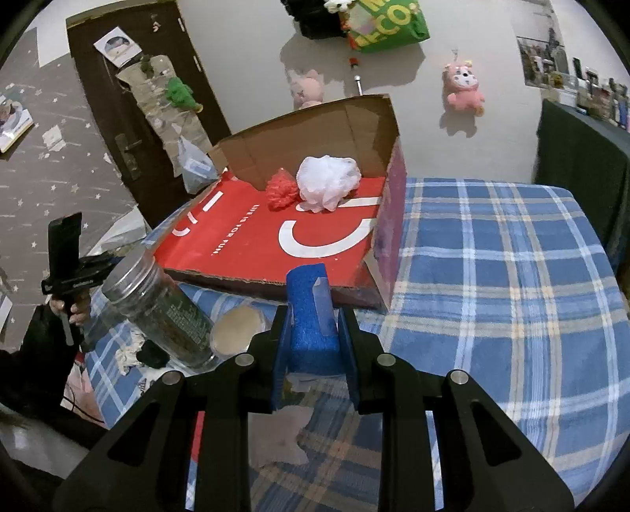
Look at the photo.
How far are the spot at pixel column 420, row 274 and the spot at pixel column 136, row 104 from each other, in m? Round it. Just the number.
1.46

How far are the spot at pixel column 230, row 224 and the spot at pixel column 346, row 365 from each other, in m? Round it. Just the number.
0.39

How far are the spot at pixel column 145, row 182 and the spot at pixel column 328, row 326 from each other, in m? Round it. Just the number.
1.31

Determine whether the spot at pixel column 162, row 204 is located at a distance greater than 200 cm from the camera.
no

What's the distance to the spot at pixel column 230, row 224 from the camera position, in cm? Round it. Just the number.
43

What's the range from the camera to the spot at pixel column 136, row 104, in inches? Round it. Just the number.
34

